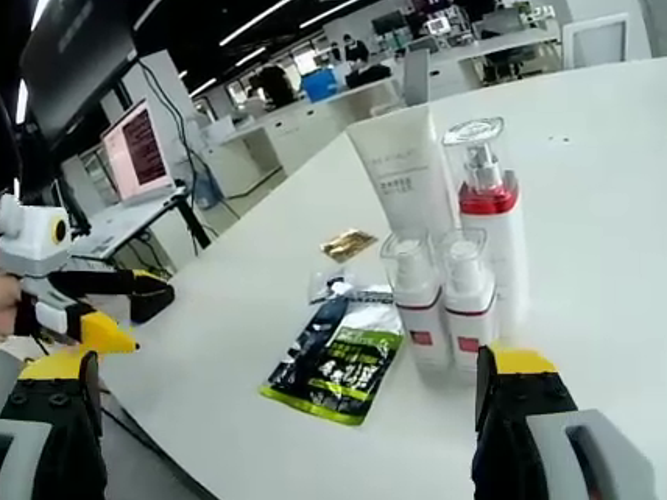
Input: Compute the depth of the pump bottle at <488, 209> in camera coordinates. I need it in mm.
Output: about 184 millimeters
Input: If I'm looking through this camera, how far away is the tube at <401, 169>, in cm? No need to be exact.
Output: about 21 centimeters
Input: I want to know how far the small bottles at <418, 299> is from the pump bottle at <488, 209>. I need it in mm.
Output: about 69 millimeters
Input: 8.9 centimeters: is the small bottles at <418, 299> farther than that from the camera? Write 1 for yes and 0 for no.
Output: 1
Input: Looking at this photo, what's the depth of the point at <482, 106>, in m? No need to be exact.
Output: about 0.77 meters
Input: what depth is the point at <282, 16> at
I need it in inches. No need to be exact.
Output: about 178 inches
